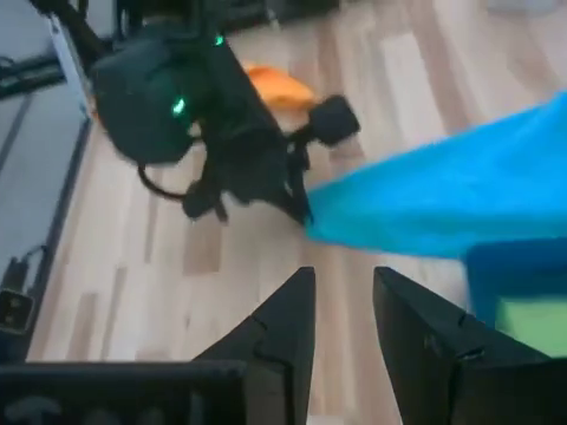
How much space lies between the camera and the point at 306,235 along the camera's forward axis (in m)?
0.403

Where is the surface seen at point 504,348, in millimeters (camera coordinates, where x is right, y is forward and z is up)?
(36, 60, -22)

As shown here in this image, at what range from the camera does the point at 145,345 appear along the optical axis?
1.318 feet

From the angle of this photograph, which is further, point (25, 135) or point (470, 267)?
point (25, 135)

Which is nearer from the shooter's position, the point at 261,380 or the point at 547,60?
the point at 261,380

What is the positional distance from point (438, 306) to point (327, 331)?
0.288 metres

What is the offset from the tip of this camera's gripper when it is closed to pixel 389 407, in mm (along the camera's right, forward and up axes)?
(69, 198, -141)

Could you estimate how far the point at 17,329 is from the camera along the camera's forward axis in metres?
0.436

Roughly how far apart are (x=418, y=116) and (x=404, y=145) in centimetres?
4.3

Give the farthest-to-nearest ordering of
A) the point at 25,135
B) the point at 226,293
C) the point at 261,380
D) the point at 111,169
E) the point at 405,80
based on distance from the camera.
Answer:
1. the point at 25,135
2. the point at 111,169
3. the point at 405,80
4. the point at 226,293
5. the point at 261,380

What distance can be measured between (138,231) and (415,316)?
451 mm

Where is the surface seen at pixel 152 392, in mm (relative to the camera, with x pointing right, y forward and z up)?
(-12, 36, -17)

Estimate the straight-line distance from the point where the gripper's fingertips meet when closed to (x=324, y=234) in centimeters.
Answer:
28.9

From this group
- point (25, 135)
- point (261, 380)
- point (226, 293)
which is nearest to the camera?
point (261, 380)

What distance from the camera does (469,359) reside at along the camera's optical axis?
57mm

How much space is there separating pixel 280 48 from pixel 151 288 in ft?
1.227

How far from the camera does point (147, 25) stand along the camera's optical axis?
0.928ft

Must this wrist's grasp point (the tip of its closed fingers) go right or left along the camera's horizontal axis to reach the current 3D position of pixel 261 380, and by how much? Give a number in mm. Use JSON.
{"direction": "left", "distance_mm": 20}

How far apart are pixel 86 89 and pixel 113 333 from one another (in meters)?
0.405

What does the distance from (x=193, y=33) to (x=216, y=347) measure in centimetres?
25.9

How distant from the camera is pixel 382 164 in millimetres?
395

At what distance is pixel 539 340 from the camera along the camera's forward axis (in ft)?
0.774

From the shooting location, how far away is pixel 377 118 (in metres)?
0.447

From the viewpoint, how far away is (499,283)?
30.3 cm

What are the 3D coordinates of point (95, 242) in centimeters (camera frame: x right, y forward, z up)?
(-23.4, 49.2, -3.8)

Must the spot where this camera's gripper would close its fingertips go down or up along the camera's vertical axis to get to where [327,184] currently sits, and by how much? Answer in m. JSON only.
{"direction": "up", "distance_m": 0.049}

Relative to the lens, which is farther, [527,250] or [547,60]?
[547,60]
